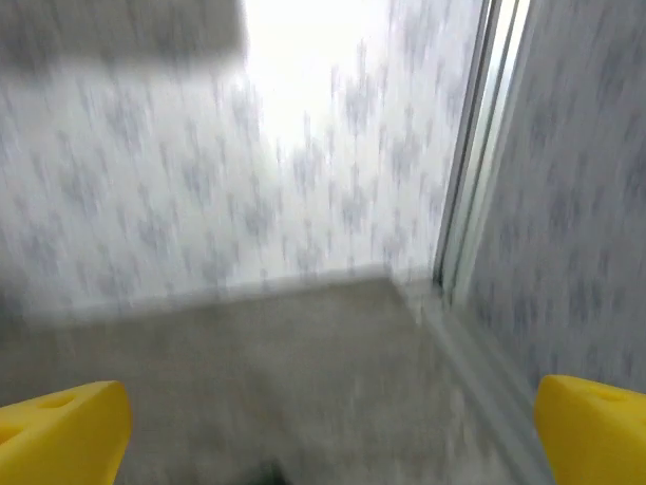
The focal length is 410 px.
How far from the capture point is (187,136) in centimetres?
41.4

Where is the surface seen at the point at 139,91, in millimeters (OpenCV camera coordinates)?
(-169, -139, 381)

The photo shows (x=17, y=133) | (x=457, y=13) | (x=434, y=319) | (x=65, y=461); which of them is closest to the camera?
(x=65, y=461)

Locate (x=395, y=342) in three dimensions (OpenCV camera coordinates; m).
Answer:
(0.081, 0.112, 0.460)

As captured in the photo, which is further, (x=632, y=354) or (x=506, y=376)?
(x=506, y=376)

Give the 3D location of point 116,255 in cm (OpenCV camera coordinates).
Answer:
(-23.3, 1.4, 46.6)

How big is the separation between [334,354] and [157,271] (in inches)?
9.02

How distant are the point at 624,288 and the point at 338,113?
1.007ft

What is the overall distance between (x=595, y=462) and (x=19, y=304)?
0.562 meters

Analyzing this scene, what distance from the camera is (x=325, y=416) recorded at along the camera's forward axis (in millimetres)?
385

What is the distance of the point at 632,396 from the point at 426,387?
35.8 centimetres

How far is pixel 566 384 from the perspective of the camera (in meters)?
0.084

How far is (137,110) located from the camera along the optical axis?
389 millimetres

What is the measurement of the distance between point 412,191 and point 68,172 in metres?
0.377

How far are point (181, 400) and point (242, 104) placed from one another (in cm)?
29.7

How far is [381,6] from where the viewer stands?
38.9cm

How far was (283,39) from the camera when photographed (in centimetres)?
38.5

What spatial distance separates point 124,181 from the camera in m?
0.423

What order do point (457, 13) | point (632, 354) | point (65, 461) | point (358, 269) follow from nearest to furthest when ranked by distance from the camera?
point (65, 461) → point (632, 354) → point (457, 13) → point (358, 269)

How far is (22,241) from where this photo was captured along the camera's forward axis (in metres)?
0.433

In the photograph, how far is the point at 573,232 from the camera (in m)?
0.374

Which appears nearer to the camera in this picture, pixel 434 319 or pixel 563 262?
pixel 563 262

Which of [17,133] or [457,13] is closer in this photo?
[17,133]
